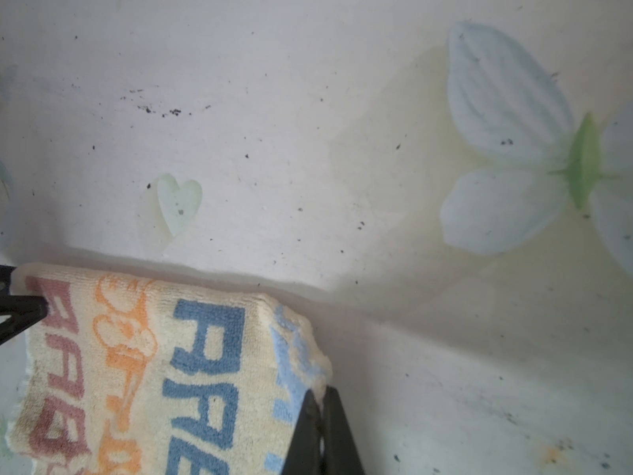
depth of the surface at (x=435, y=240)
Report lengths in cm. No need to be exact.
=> around 11 cm
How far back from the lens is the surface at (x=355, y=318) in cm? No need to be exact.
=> around 12 cm
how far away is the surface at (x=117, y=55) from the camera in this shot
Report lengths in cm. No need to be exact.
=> around 17 cm
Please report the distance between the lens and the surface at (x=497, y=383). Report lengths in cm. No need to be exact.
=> around 10 cm
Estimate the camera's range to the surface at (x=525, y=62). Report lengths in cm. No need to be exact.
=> around 10 cm
